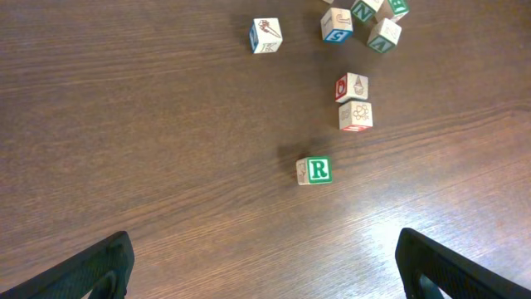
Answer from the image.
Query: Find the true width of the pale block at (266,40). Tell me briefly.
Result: I'd estimate 40 millimetres.
